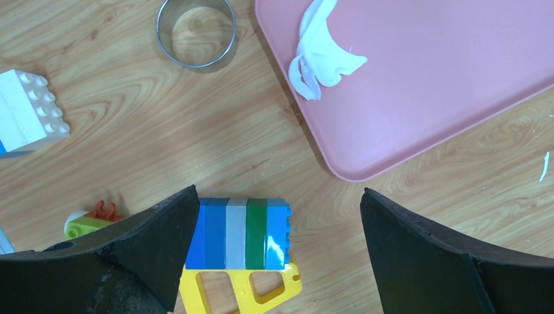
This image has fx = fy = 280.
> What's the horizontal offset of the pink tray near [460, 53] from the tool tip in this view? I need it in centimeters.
18.9 cm right
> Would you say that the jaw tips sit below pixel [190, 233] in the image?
no
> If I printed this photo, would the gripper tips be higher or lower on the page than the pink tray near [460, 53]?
lower
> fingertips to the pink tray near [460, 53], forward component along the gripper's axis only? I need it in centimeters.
19.2 cm
